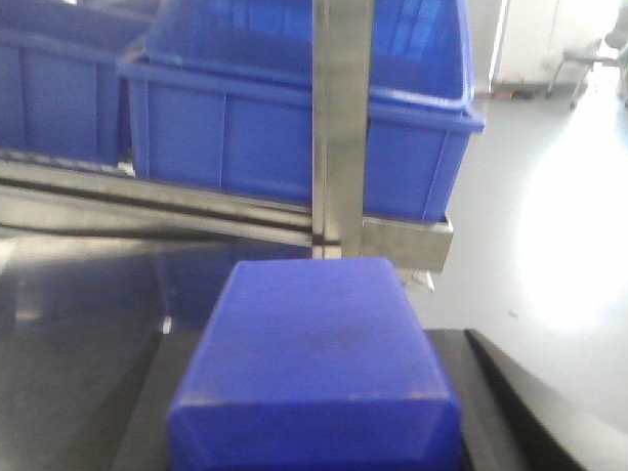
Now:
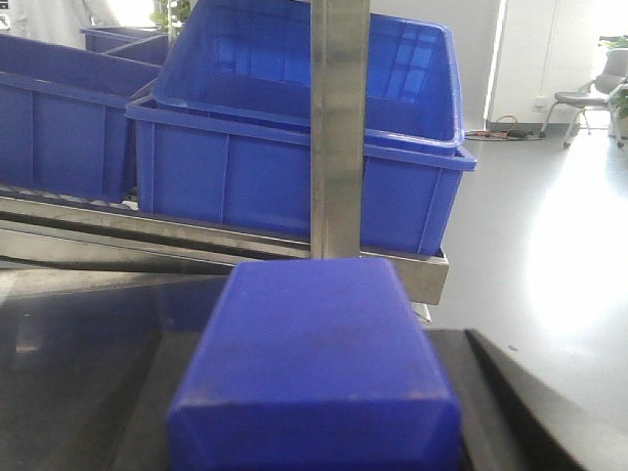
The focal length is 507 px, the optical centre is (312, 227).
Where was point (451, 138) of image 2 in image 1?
[459, 98]
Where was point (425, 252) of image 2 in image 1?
[430, 218]
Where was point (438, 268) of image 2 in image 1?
[443, 237]
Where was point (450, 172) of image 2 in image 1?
[457, 135]
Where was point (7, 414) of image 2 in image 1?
[2, 386]
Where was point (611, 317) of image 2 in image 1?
[611, 280]
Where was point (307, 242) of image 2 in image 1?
[309, 209]
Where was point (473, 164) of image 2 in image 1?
[482, 126]
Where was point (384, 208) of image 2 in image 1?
[388, 172]
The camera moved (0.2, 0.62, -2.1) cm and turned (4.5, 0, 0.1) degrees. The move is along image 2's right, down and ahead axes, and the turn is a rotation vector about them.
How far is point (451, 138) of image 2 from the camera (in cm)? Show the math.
Match in image 1: (459, 98)
Lens distortion: small
Corrected for the turn = (459, 98) rotated by (-4.5, 0, -0.1) degrees = (456, 139)
Parallax in x = 456 - 451 = 5 px, too small to triangulate
Depth ≈ 72.7 cm
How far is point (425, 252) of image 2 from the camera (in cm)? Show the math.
Match in image 1: (430, 218)
Lens distortion: small
Corrected for the turn = (430, 218) rotated by (-4.5, 0, -0.1) degrees = (430, 258)
Parallax in y = 258 - 252 = 6 px, too small to triangulate
Depth ≈ 76.5 cm
